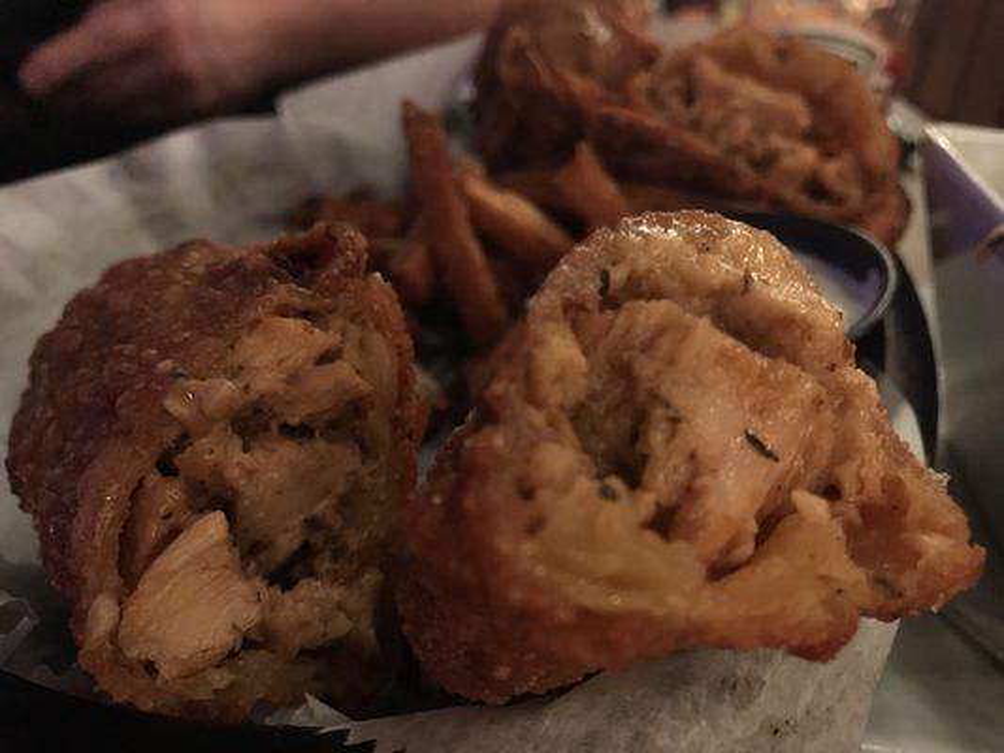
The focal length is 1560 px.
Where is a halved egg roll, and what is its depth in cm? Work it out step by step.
Position in the image: (669, 473)
Edges: (398, 592), (878, 405)
Size in pixels = √((878 - 398)² + (592 - 405)²) = 515 px
Actual size ≈ 6.0 cm
Depth = focal length · actual size / size in pixels = 1560 · 6.0 / 515 = 18.2 cm
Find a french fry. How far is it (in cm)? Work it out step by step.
Position in the image: (451, 228)
Edges: (407, 102), (490, 343)
Size in pixels = √((490 - 407)² + (343 - 102)²) = 255 px
Actual size ≈ 5.1 cm
Depth = focal length · actual size / size in pixels = 1560 · 5.1 / 255 = 31.2 cm
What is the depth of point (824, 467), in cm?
19.2
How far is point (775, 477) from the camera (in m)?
0.185
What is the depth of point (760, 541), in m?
0.185
